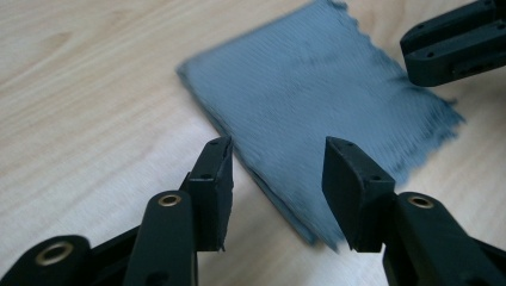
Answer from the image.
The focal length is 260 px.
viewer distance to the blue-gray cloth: 15.7 cm.
